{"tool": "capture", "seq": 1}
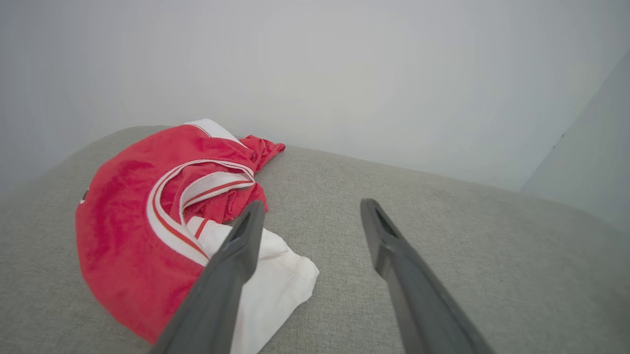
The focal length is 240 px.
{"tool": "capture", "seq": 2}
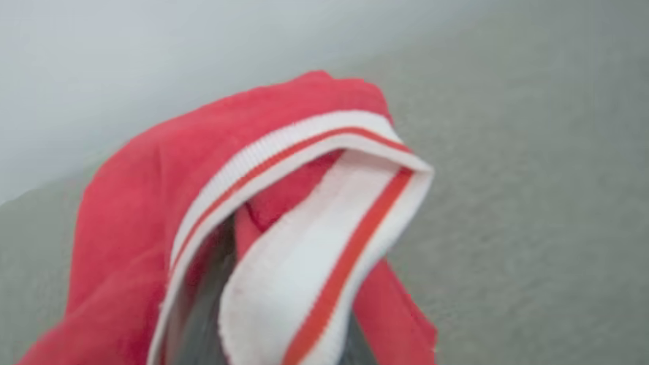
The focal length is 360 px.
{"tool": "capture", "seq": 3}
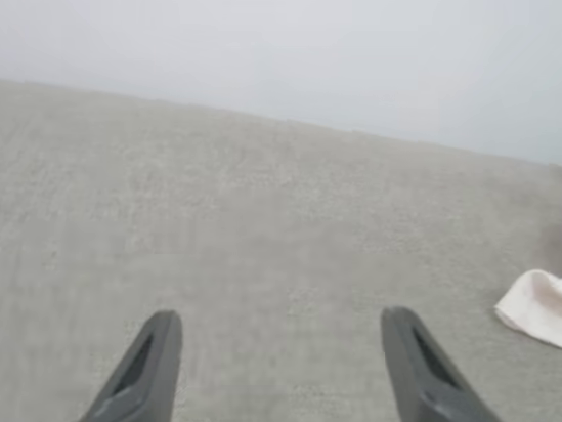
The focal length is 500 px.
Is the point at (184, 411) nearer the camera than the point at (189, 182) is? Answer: yes
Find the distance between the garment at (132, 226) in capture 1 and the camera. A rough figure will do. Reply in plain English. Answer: The distance from the camera to the garment at (132, 226) in capture 1 is 0.19 metres.
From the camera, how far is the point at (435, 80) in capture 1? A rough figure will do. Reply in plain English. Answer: The point at (435, 80) in capture 1 has a depth from the camera of 0.54 metres.
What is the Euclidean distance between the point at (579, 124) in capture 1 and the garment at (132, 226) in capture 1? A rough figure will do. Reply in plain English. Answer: distance from the point at (579, 124) in capture 1 to the garment at (132, 226) in capture 1 is roughly 0.96 metres
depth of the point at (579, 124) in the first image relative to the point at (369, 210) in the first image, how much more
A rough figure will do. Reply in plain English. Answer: The camera's distance to the point at (579, 124) in the first image is greater than its distance to the point at (369, 210) in the first image by 0.51 metres.
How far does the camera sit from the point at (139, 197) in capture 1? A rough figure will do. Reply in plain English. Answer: The estimated depth of the point at (139, 197) in capture 1 from the camera is 0.21 metres.
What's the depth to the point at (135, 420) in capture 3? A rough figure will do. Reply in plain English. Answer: Looking through the camera, the point at (135, 420) in capture 3 is about 0.08 metres away.
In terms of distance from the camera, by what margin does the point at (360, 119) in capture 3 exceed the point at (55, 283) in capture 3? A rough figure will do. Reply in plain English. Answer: The difference in camera distance, the point at (360, 119) in capture 3 minus the point at (55, 283) in capture 3, is 0.36 metres.
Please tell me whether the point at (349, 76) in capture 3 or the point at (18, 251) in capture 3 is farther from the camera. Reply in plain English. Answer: Between the point at (349, 76) in capture 3 and the point at (18, 251) in capture 3, the greater distance from the camera belongs to the point at (349, 76) in capture 3.
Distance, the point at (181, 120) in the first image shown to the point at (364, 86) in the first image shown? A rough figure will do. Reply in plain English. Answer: Taking depth into account, the point at (181, 120) in the first image shown and the point at (364, 86) in the first image shown are 0.44 metres apart.
